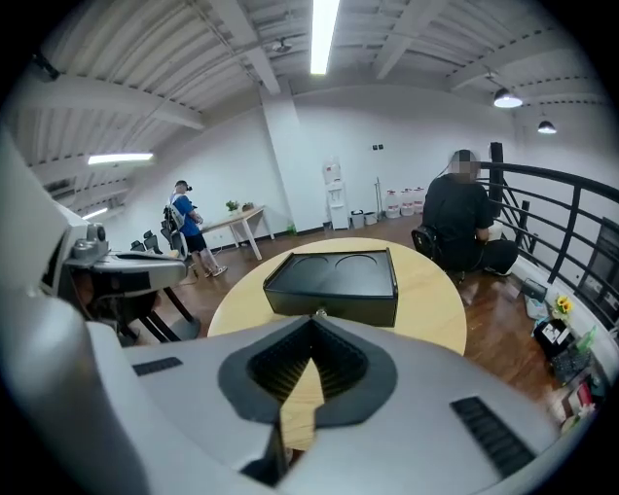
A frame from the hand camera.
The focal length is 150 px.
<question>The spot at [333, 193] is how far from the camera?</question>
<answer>approximately 2.38 m</answer>
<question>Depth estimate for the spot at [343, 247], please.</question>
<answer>approximately 0.49 m</answer>
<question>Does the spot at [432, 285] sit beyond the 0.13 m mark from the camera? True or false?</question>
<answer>true</answer>
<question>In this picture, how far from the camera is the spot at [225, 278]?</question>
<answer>approximately 1.97 m</answer>
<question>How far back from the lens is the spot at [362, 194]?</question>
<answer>approximately 2.58 m</answer>
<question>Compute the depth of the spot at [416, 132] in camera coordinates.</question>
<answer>approximately 1.97 m</answer>
